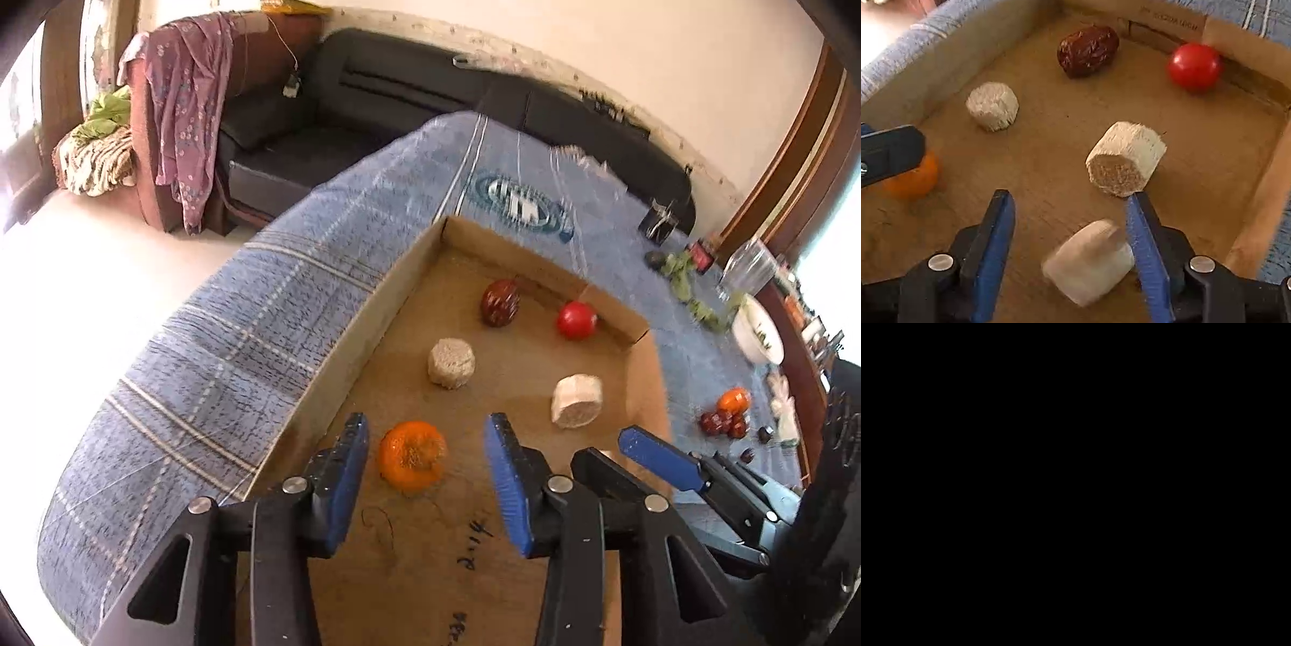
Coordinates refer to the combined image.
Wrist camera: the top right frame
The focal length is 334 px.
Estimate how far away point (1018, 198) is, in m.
0.163
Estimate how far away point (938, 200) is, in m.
0.166
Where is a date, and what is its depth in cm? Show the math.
Location: (1088, 50)
Edge pixels: (1078, 30), (1098, 71)
Size in the image = √((1098 − 1078)² + (71 − 30)²) = 46 px
True size ≈ 2.9 cm
Distance from the camera = focal length × true size ÷ size in the image = 334 × 2.9 ÷ 46 = 21.1 cm
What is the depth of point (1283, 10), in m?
0.243
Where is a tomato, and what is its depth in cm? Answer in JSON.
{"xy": [1194, 66], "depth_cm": 18.2}
